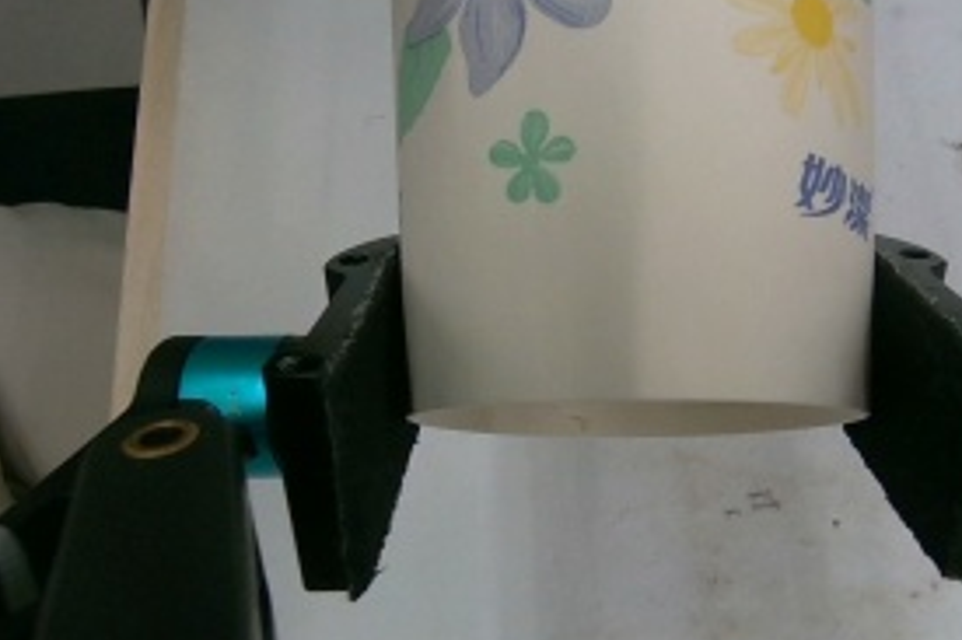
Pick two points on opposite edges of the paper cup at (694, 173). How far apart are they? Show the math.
True size ≈ 4.7 cm
Opposite edges: (400, 173), (872, 173)
Size in pixels = 872 - 400 = 472 px
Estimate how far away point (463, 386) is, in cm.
7.1
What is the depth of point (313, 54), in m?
0.250
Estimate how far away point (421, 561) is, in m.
0.196
